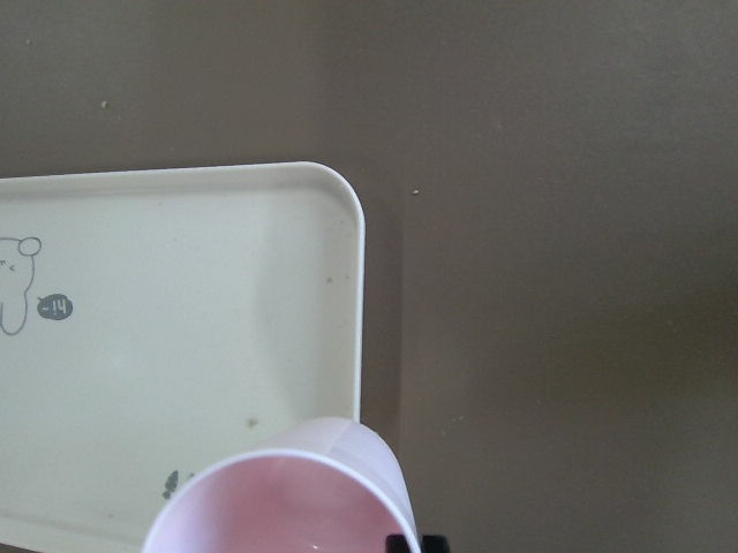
Question: Determine the distance from the spot at (307, 91) to the spot at (663, 308). I need it in m. Just the number.
Answer: 0.205

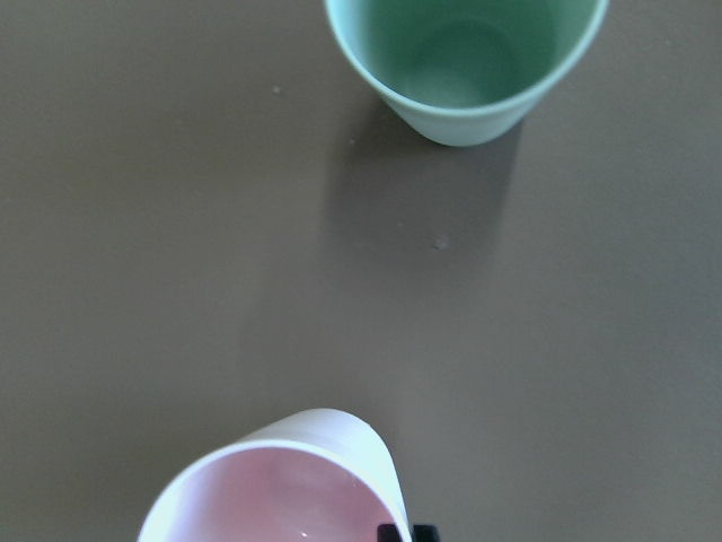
Question: Determine the distance from the spot at (271, 123) to the spot at (167, 119). I need it in m. Just the number.
Answer: 0.053

